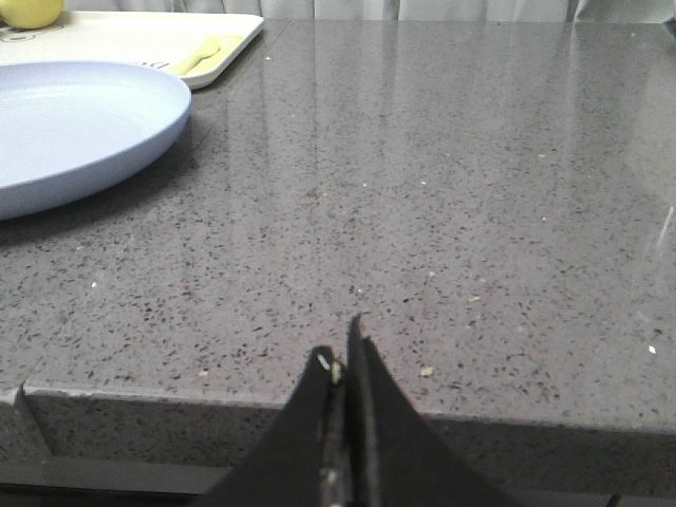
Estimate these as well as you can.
How far forward must the end effector still travel before its fingertips come level with the plate at (74, 127)? Report lengths in mm.
Answer: 276 mm
side-to-side offset of the plate at (74, 127) from fingertips
Report lengths in mm.
Answer: left: 189 mm
